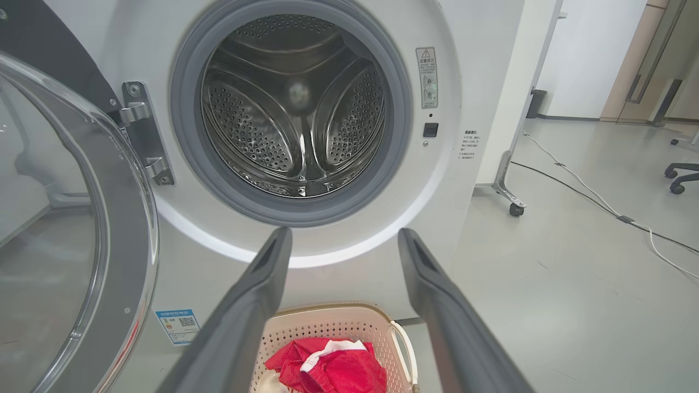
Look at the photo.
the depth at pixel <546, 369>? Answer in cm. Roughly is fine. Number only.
54
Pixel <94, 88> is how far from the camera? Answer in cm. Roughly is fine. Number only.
24
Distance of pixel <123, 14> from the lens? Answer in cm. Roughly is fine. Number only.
26
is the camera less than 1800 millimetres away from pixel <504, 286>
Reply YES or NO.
YES
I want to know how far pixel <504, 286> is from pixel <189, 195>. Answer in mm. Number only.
798
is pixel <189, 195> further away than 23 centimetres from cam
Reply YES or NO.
YES
